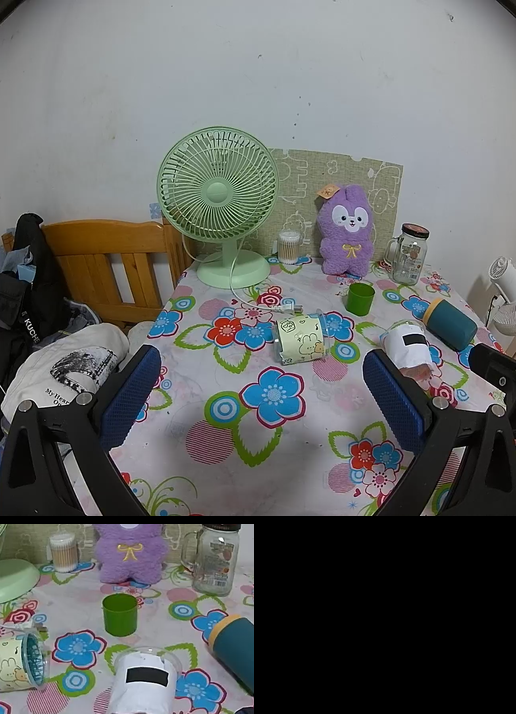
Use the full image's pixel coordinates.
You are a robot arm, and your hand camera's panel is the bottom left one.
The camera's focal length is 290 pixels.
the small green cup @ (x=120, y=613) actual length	2.7 inches
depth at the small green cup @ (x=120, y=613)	16.2 inches
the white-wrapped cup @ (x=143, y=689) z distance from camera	10.9 inches
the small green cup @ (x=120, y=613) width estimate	1.9 inches
